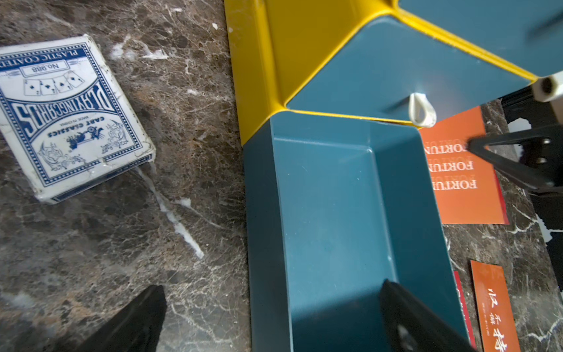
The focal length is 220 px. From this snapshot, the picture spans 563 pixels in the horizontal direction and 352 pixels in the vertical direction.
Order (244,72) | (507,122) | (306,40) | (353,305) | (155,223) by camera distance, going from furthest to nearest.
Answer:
1. (507,122)
2. (353,305)
3. (244,72)
4. (155,223)
5. (306,40)

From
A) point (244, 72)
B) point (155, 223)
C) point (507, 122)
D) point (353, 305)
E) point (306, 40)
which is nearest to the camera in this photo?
point (306, 40)

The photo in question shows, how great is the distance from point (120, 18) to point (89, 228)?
163mm

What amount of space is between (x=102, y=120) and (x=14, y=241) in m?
0.081

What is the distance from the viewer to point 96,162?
0.134 m

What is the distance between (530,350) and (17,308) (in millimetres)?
624

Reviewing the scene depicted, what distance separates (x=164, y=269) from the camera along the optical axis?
156mm

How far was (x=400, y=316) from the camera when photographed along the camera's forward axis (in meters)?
0.086

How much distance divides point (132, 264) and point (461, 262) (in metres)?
0.419

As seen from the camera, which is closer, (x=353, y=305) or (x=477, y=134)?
(x=353, y=305)

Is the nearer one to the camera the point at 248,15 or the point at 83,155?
the point at 83,155

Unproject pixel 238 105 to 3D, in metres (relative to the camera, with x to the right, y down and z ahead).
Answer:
(-0.040, -0.061, 0.201)

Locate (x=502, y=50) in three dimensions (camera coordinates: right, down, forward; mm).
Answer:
(114, -61, 119)

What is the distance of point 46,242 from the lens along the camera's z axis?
12.8 cm

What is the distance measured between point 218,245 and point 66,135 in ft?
0.400

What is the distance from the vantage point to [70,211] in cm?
13.7

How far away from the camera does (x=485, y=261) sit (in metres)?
0.379

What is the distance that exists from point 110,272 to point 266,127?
0.136 m

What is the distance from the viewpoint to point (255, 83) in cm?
16.4

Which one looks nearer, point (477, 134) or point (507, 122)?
point (477, 134)

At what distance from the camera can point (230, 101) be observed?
8.39 inches

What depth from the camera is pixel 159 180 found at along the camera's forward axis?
0.546 feet

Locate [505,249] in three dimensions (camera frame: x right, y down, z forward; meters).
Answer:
(0.397, 0.121, 0.422)
